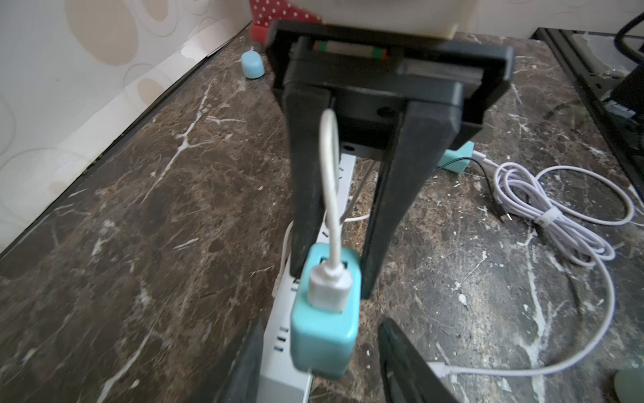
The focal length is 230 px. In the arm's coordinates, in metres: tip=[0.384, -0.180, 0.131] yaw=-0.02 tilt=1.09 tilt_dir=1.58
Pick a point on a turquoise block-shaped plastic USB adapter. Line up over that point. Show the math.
Turquoise block-shaped plastic USB adapter: at (325, 332)
Going straight down, the gripper lands at: (319, 328)
Offset right in the picture ≈ 0.004 m
Offset up in the picture ≈ -0.003 m
Picture right, in the arm's axes = (cos(yaw), sin(yaw)) = (cos(-0.02), sin(-0.02)) = (1.000, -0.020)
Picture up, in the arm's axes = (-sin(yaw), cos(yaw)) = (0.020, 1.000)
Move = offset right * picture right + offset up * picture up = 0.004 * (1.000, -0.020) + (-0.003) * (0.020, 1.000) = (0.004, -0.003) m
Target = tip + move = (0.384, -0.180) + (0.004, -0.003) = (0.388, -0.183) m
Distance to move = sqrt(0.004^2 + (-0.003)^2) = 0.005 m
Lined up before moving (within 0.02 m)? 0.005 < 0.02, so yes
